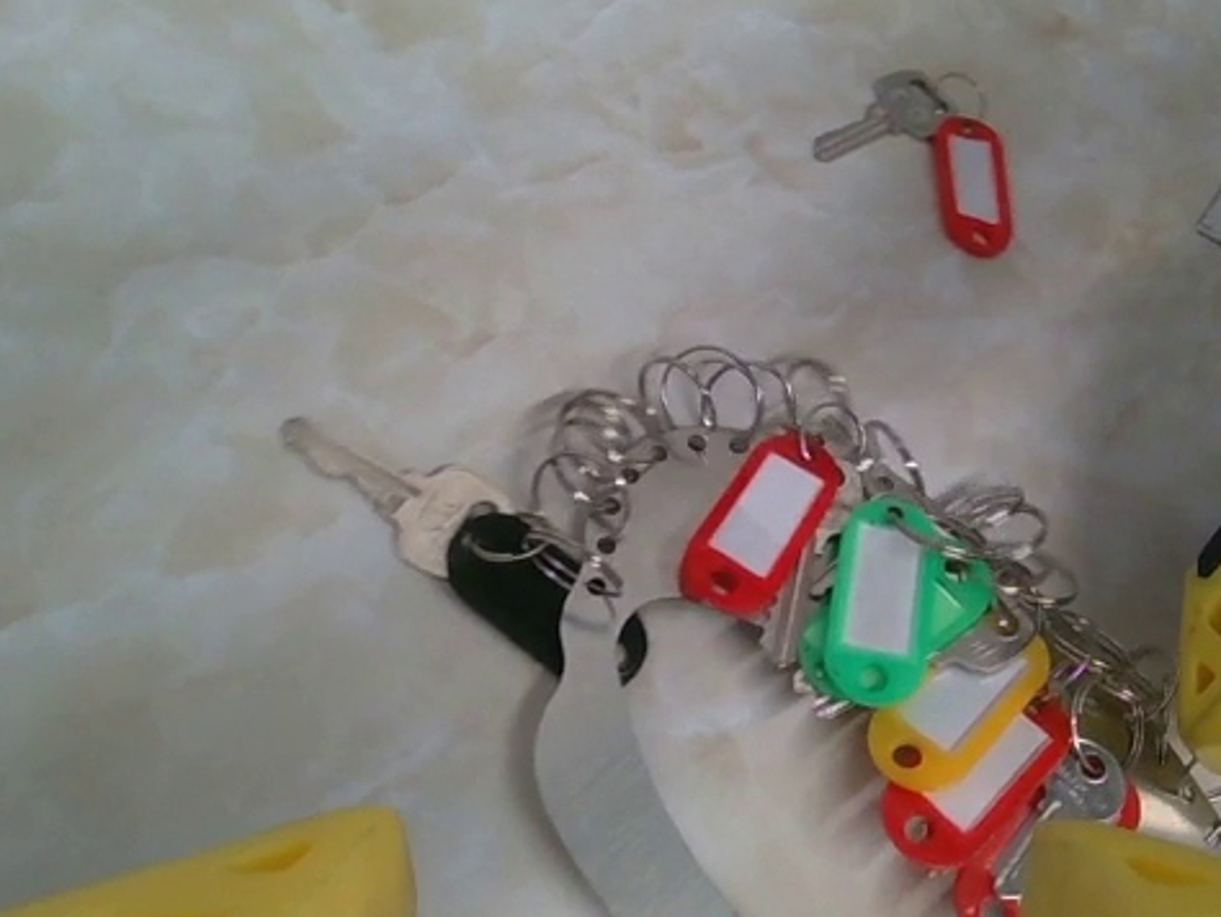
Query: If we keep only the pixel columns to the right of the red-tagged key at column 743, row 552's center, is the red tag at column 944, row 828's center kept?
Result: Yes.
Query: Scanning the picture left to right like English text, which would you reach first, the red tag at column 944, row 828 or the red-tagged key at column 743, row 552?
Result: The red-tagged key.
